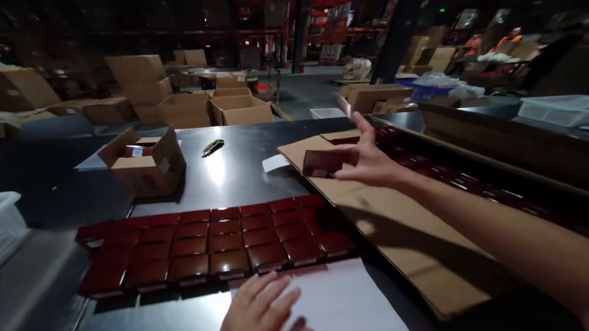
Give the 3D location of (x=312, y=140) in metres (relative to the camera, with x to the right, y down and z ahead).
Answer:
(0.057, -0.111, 0.733)

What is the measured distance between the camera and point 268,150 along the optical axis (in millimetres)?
842

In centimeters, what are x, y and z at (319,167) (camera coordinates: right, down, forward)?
(3.9, 0.4, 35.3)

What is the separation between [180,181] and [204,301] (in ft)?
1.41

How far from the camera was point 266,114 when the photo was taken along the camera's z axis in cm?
218.3

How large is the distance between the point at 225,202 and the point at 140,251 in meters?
0.24

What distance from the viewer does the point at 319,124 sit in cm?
117.1

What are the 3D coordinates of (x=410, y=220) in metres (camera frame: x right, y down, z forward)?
(0.210, 0.134, 0.411)

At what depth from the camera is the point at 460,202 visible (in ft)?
0.92

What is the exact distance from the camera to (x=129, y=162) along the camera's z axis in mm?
462

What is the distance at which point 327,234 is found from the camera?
1.295ft

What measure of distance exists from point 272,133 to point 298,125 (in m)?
0.18

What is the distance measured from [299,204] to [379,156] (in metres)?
0.23

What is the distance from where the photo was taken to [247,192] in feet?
1.93

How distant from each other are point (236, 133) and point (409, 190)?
0.85 metres

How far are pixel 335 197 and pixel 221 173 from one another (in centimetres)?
38.9

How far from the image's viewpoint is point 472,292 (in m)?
0.31

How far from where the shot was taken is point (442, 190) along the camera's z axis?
0.957ft
